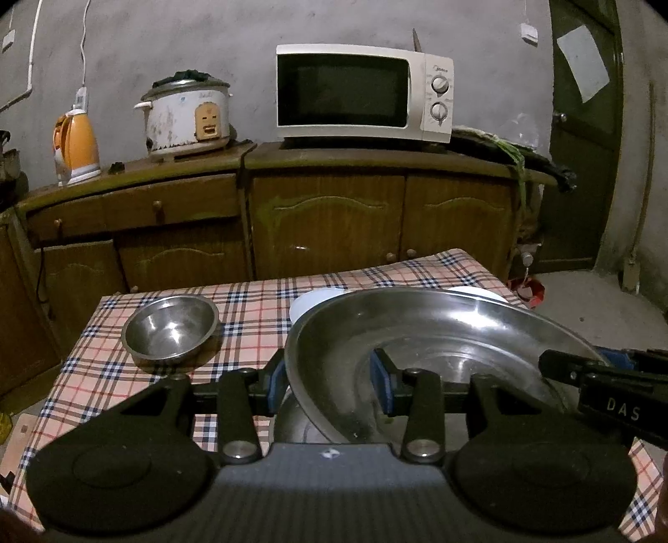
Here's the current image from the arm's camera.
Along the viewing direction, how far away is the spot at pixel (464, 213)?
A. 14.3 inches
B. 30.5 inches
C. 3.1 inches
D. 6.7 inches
B. 30.5 inches
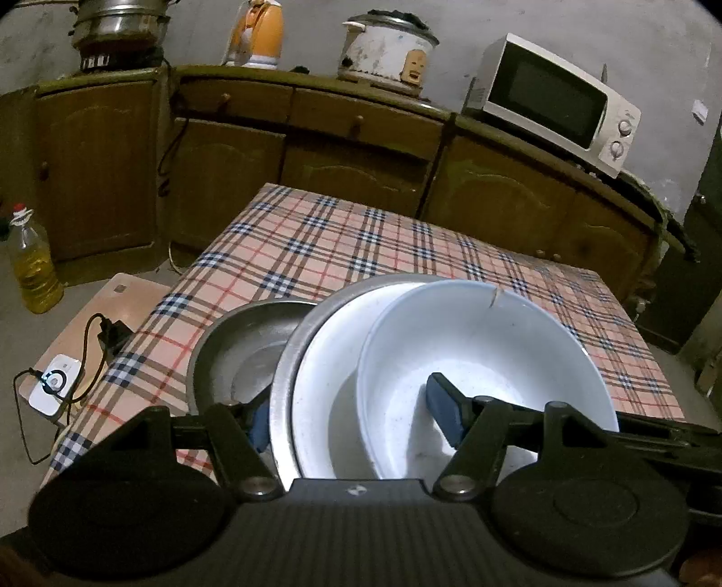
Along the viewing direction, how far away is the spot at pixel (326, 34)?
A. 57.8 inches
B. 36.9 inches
B. 36.9 inches
